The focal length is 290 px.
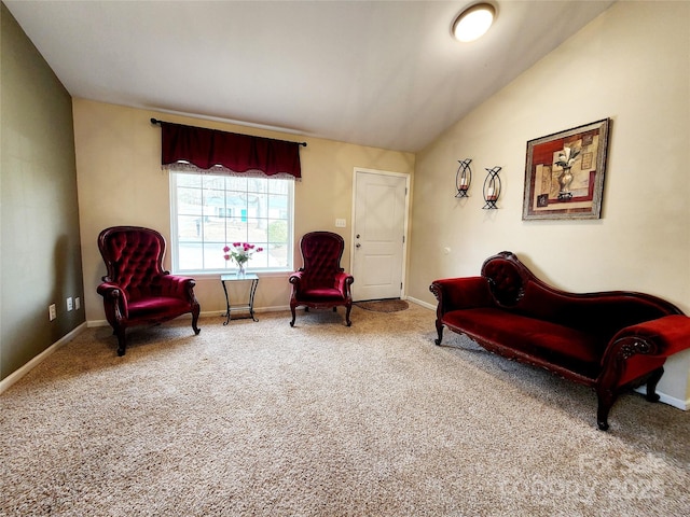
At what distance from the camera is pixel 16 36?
6.98ft

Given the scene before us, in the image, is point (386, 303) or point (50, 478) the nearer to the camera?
point (50, 478)

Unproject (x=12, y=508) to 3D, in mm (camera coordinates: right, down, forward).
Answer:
(-1325, 999, 1147)

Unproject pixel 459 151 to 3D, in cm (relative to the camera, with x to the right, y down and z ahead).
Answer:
(148, -138, 371)

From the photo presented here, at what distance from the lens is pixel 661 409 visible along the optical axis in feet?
6.33

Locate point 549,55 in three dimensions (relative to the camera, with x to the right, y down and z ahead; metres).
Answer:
(1.89, -1.88, 2.67)

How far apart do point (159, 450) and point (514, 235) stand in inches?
133

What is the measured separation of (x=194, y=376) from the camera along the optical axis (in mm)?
2197

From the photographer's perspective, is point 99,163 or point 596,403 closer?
point 596,403

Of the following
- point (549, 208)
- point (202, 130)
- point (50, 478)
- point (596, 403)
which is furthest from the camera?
point (202, 130)

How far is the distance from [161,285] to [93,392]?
1340 millimetres

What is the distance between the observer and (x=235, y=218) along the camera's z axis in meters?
3.72

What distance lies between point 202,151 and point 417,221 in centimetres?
309

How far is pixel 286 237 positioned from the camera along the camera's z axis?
3986 mm

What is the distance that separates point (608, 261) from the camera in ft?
7.48

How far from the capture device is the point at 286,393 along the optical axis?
6.55 ft

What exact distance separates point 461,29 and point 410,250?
2897 millimetres

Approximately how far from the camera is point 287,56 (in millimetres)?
2605

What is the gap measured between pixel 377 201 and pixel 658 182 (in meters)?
2.94

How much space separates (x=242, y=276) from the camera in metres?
3.41

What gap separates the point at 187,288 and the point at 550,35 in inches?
161

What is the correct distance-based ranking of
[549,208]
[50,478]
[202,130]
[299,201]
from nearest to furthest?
[50,478]
[549,208]
[202,130]
[299,201]
